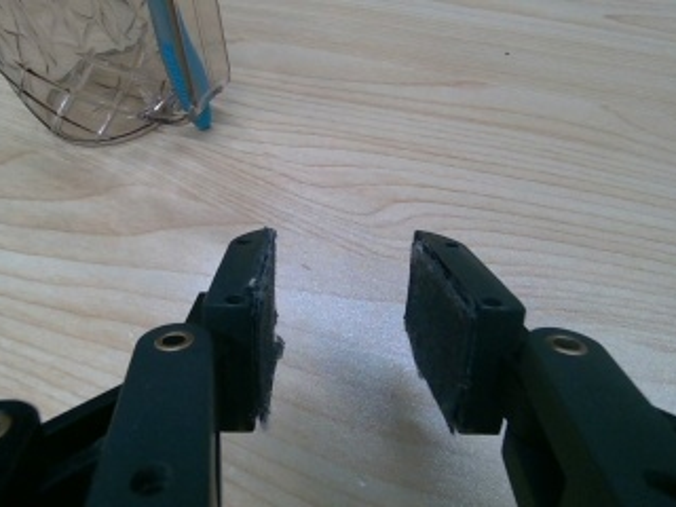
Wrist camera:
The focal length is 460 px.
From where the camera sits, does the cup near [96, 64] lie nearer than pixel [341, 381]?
no
